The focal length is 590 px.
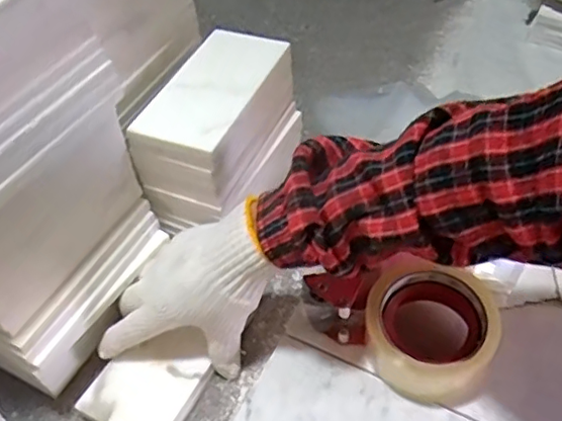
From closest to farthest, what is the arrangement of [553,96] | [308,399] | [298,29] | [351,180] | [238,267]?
[553,96] < [351,180] < [238,267] < [308,399] < [298,29]

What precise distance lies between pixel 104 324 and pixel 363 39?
0.51 m

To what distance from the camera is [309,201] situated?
37.2cm

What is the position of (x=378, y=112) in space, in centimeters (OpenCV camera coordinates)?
(10.8, -10.8, 65.2)

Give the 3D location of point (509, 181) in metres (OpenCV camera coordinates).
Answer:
(0.115, -0.014, 0.297)

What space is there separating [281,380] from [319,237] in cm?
15.6

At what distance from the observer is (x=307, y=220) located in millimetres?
367

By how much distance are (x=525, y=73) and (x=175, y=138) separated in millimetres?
471

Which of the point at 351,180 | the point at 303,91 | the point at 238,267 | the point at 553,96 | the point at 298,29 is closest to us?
the point at 553,96

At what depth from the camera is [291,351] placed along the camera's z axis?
48.8cm

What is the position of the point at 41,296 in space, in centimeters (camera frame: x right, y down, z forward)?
(-17.0, 6.1, 42.0)

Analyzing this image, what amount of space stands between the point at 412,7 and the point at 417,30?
62 millimetres

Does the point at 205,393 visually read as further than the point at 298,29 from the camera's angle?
No

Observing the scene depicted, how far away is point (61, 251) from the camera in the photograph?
43.0cm

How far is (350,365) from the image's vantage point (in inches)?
18.79

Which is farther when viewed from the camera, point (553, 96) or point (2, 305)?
point (2, 305)

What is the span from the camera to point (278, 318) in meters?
0.52

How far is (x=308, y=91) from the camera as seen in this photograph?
747 mm

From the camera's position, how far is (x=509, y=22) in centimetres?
81.4

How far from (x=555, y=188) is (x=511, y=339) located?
26.5 cm

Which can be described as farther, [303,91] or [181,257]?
[303,91]

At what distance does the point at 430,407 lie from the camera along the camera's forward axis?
0.45 meters

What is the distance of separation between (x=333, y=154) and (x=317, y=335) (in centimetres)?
16.3
